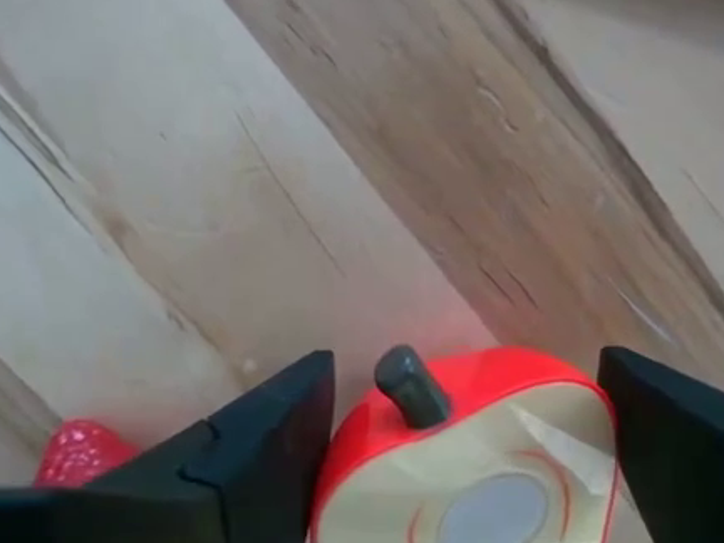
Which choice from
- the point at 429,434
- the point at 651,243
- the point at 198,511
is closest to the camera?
the point at 198,511

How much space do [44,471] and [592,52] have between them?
0.143m

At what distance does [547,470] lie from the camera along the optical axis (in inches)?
3.45

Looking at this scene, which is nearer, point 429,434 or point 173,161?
point 429,434

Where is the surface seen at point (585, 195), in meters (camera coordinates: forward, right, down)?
(0.106, 0.046, -0.016)

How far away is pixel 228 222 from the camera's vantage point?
11.6cm

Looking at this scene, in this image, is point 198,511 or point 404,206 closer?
point 198,511

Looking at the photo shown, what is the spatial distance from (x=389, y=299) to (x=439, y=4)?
0.193ft

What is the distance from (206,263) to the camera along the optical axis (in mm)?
119

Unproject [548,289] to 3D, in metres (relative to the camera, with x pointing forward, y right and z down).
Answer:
(0.112, 0.040, 0.004)

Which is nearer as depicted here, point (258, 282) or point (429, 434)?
point (429, 434)

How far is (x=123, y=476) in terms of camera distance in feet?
0.205

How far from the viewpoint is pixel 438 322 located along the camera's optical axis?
0.381 ft

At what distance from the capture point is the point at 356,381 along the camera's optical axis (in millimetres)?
121

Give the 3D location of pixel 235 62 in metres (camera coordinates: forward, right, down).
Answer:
(0.108, -0.024, -0.040)

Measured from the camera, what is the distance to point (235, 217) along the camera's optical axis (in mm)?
116

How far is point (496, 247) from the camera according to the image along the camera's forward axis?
0.363ft

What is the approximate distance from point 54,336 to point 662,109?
0.137 metres

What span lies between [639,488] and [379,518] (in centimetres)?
4.3

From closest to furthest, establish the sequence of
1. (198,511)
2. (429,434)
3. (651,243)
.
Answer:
1. (198,511)
2. (429,434)
3. (651,243)

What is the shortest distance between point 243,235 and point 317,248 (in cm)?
1.6

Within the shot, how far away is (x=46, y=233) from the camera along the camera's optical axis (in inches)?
4.78
